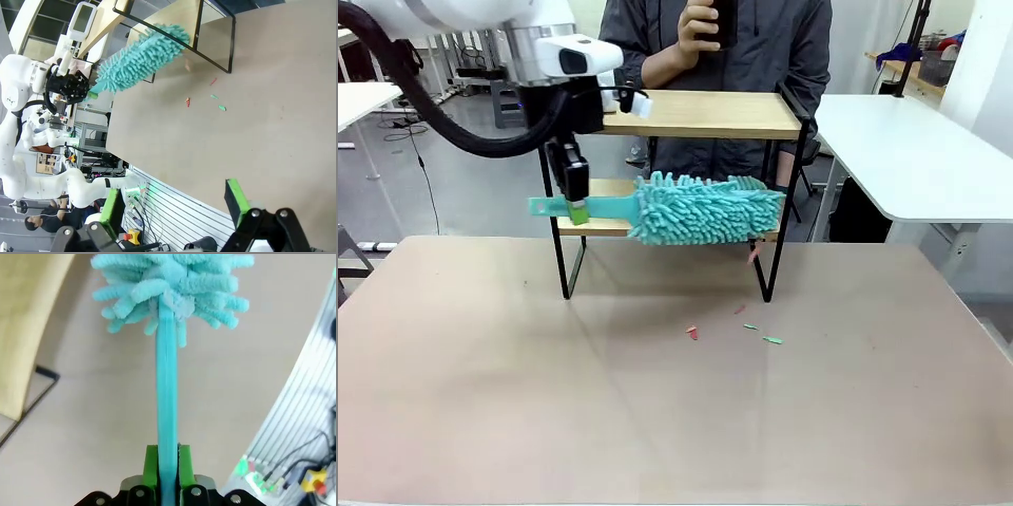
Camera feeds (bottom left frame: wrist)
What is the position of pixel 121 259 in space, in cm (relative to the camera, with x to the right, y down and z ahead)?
(-2.3, -6.1, 11.2)

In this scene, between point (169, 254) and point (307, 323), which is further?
point (307, 323)

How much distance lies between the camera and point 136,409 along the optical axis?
1.329 feet

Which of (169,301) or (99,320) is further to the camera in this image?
(99,320)

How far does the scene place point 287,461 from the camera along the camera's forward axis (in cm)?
68.4

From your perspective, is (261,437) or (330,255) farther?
(261,437)

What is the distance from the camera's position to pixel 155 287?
0.108 metres

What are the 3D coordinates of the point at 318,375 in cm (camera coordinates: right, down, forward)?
(43.1, -1.8, 61.6)

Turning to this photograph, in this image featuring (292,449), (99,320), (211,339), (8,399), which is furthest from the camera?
(292,449)

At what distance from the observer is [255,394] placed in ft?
1.420

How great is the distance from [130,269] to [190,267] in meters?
0.031

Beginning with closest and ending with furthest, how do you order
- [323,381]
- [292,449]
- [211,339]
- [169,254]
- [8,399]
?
1. [169,254]
2. [8,399]
3. [211,339]
4. [323,381]
5. [292,449]

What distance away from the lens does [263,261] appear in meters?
0.362

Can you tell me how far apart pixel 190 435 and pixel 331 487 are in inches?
25.86

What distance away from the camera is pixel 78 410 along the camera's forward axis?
38.9 centimetres

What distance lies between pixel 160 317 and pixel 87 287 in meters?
0.273

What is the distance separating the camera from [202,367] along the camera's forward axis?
0.401 meters

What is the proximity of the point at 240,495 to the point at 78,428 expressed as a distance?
35.8cm

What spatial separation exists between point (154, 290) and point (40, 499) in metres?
0.515

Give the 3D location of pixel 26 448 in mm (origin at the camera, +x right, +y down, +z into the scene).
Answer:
(-265, 127, 394)

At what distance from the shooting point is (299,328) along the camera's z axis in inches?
16.11

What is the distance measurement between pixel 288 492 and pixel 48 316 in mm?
874

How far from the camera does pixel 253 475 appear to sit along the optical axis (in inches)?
25.35
